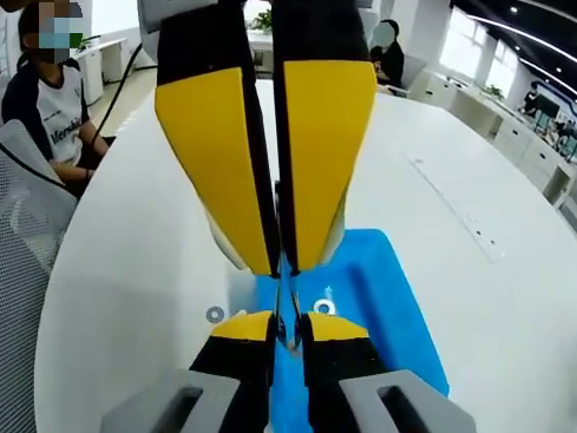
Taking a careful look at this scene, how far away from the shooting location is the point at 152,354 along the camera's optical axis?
16.0 cm

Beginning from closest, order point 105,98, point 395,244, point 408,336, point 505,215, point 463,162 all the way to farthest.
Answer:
point 408,336, point 395,244, point 505,215, point 463,162, point 105,98

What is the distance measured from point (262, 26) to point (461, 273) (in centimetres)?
329.4

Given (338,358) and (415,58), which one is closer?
(338,358)

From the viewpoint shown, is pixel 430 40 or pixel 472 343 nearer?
pixel 472 343

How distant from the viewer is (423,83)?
301.0cm

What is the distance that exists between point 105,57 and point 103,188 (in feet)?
13.475

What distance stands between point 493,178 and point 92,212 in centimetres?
82.8

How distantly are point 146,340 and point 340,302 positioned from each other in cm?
17.7

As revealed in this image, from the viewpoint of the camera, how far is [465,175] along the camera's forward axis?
45.5 cm

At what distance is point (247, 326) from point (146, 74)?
4.584m

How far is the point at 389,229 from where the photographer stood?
304mm

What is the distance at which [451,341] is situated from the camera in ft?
0.642

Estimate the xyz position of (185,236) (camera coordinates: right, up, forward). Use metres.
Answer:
(-0.111, -0.023, 0.254)

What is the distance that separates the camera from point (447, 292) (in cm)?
24.1

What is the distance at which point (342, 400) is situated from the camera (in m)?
0.052

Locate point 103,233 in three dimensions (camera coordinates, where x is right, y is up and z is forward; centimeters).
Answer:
(-21.6, -2.3, 23.3)

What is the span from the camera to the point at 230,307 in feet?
0.678

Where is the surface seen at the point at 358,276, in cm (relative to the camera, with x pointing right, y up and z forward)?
(7.0, -6.2, 24.2)

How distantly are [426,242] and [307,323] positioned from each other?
0.268 meters

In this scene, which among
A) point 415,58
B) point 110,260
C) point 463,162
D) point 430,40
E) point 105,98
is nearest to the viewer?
point 110,260

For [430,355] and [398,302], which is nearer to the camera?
[430,355]

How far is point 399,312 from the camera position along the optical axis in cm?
18.4
